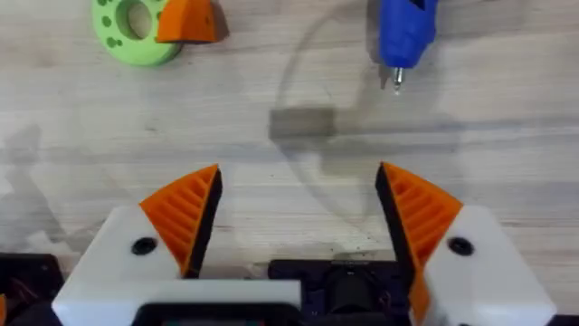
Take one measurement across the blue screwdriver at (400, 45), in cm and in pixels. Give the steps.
Real size: about 4.1 cm
Endpoints: (377, 45), (427, 46)
Size in the image = sqrt((427 - 377)^2 + (46 - 45)^2) = 50 px
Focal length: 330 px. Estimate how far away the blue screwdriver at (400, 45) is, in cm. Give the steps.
Depth = focal length * real size / size in the image = 330 * 4.1 / 50 = 27.1 cm
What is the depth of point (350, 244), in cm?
39.1
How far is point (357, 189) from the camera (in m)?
0.368
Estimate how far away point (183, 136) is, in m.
0.373
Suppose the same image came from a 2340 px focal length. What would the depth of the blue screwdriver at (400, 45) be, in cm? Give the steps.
Depth = focal length * real size / size in the image = 2340 * 4.1 / 50 = 191.9 cm
